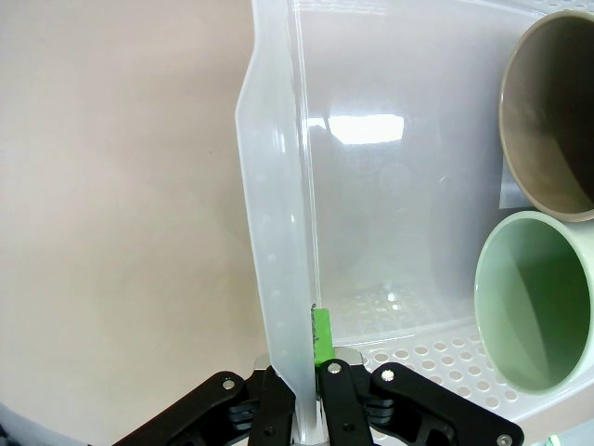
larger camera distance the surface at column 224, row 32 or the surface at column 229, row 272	surface at column 229, row 272
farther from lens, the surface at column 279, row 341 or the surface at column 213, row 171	surface at column 213, row 171
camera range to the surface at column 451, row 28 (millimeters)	155
